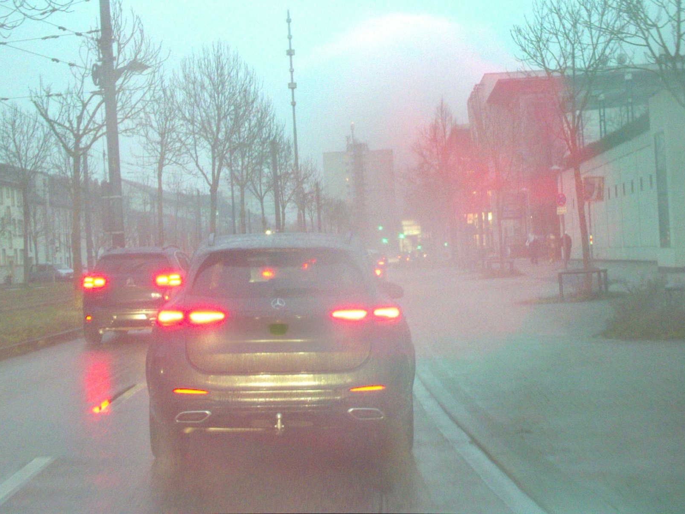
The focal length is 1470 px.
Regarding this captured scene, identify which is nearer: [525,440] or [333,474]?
[333,474]

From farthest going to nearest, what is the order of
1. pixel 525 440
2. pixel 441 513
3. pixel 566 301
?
pixel 566 301, pixel 525 440, pixel 441 513

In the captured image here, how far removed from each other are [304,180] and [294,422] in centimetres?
152

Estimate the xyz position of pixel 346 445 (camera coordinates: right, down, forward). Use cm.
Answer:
(3, 118, 928)

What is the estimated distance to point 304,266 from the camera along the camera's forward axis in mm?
9370

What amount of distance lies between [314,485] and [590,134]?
2513 centimetres

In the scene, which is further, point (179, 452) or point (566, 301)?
point (566, 301)

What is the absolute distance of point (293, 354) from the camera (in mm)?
9354

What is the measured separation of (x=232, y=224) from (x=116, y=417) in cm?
142

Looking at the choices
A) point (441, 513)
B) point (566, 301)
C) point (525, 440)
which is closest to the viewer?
point (441, 513)

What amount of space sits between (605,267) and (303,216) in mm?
24784

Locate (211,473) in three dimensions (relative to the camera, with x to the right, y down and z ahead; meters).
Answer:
(-0.83, 1.35, 9.23)

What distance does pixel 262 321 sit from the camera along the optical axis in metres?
9.34

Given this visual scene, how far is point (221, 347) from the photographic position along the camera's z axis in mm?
9342

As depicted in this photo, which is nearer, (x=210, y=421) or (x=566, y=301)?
(x=210, y=421)

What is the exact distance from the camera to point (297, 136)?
9419mm

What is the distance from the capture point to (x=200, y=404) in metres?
9.32

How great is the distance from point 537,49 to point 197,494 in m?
25.6

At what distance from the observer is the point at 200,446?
9.29m

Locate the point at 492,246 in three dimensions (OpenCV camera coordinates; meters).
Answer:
(0.95, -0.07, 9.26)

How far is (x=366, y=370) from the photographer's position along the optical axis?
9356mm

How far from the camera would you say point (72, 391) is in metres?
9.21

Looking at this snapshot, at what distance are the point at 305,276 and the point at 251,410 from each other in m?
0.92
